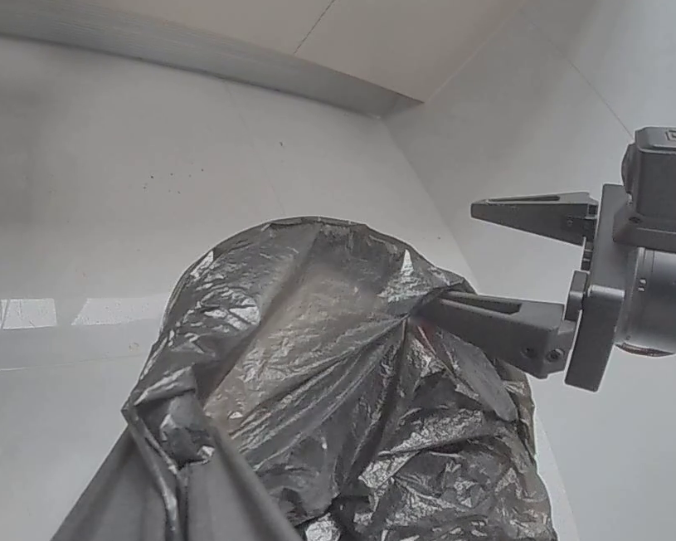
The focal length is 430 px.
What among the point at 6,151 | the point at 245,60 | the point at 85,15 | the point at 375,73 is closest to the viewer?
the point at 6,151

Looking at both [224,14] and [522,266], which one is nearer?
[224,14]

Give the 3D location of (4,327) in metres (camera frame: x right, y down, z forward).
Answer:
(-0.272, 0.060, 0.291)

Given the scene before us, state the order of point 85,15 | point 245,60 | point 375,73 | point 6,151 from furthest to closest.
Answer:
point 375,73
point 245,60
point 85,15
point 6,151

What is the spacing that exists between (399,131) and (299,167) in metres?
0.40

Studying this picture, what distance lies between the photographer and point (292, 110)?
790 mm

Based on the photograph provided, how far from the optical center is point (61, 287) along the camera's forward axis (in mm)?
345

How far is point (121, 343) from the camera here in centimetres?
36.9

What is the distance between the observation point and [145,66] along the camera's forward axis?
22.54 inches

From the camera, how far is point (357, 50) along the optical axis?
28.01 inches

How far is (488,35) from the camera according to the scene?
2.744 ft

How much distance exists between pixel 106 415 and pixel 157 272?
0.16 meters

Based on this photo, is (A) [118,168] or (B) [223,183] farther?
(B) [223,183]

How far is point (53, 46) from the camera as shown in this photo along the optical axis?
0.46 meters

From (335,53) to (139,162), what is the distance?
1.329 ft

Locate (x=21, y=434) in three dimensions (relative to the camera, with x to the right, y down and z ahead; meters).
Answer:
(-0.232, 0.142, 0.270)

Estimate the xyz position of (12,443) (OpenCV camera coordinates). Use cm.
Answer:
(-23.4, 14.8, 26.2)

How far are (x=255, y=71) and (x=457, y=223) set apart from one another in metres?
0.52

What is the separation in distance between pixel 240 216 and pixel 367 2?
39.6 cm

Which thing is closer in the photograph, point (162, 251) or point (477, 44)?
point (162, 251)

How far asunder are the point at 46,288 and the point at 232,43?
1.640ft

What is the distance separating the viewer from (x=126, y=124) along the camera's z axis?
0.49 meters

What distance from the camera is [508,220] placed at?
28.8 centimetres
